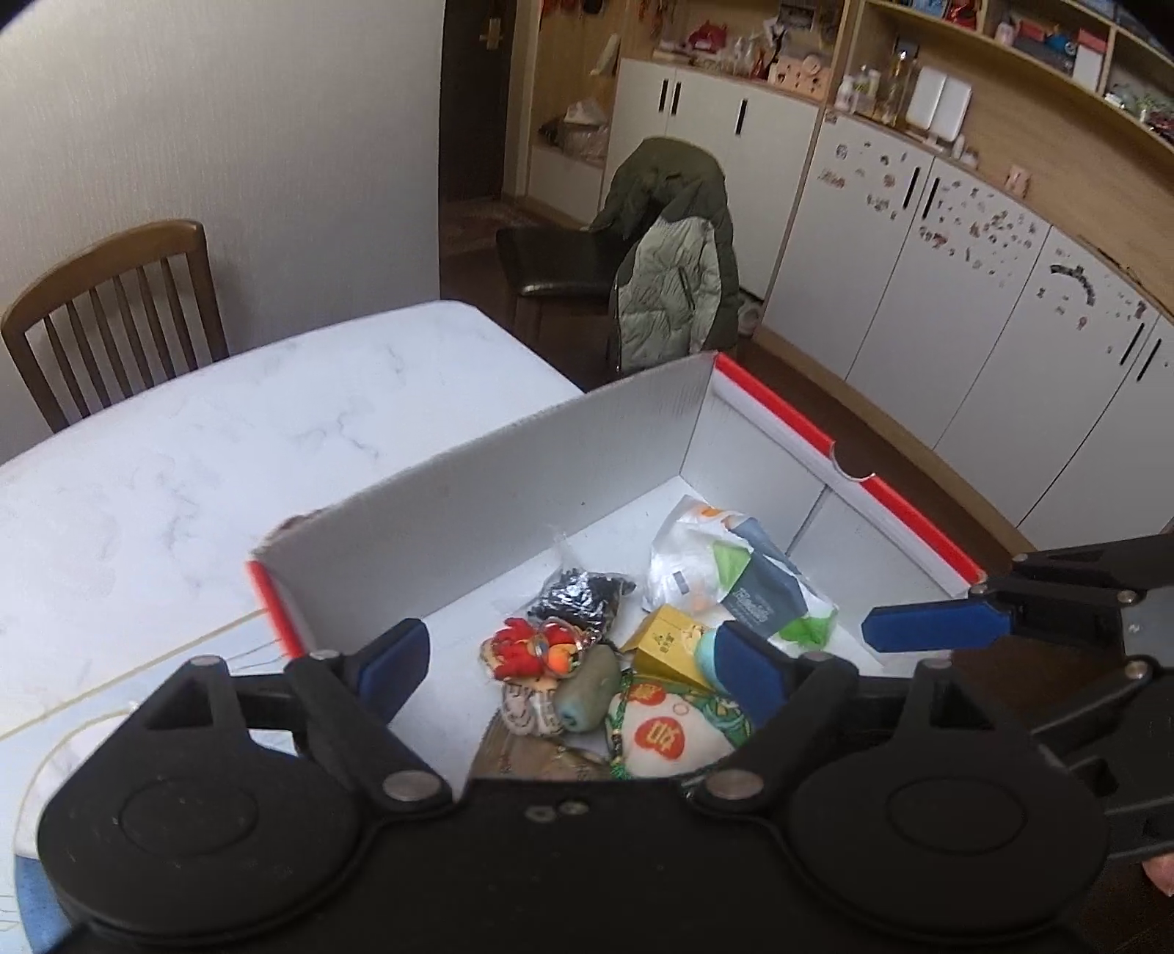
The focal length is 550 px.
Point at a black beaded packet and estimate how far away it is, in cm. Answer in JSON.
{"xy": [583, 590], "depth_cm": 28.6}
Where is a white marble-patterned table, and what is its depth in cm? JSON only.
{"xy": [221, 468], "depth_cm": 35.6}
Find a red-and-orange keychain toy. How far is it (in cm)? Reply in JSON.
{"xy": [531, 652], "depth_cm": 24.4}
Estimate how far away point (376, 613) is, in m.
0.267
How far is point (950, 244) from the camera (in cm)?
121.6
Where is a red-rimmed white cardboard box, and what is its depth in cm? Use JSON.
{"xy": [513, 478], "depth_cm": 27.7}
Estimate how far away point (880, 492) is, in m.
0.263
